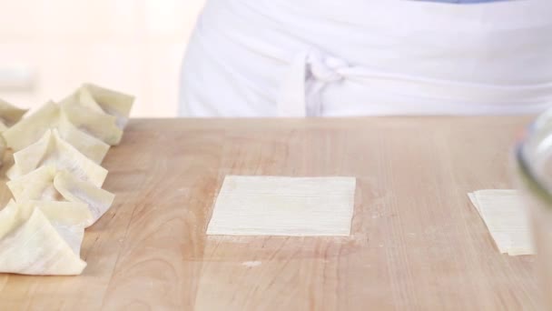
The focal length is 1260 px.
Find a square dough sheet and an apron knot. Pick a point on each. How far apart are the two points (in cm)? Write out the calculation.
Square dough sheet: at (283, 206), depth ≈ 82.5 cm
Apron knot: at (325, 66), depth ≈ 97.2 cm
Difference in the image plane ≈ 10.7 cm
Depth difference = 97.2 - 82.5 = 14.7 cm
Straight-line distance = √(difference in the image plane² + depth difference²) = √(10.7² + 14.7²) = 18.2 cm
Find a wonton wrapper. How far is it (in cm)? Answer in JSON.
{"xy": [61, 190], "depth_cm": 82.0}
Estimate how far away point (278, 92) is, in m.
1.005
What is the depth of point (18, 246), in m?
0.765
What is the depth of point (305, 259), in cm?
76.6
